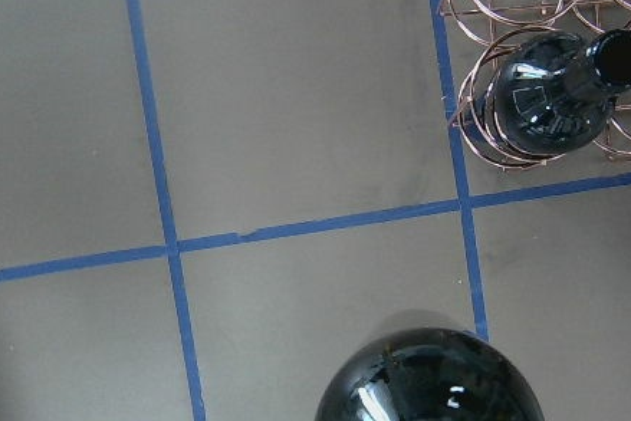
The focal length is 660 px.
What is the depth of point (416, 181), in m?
0.55
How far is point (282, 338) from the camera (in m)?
0.56
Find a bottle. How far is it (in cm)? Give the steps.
Pixel: (556, 88)
Edge pixels: (520, 49), (608, 116)
Apparent size = sqrt((608 - 520)^2 + (116 - 49)^2) = 111 px
Real size ≈ 6.3 cm
Depth = focal length * real size / apparent size = 660 * 6.3 / 111 = 37.5 cm
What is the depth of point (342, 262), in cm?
55.4
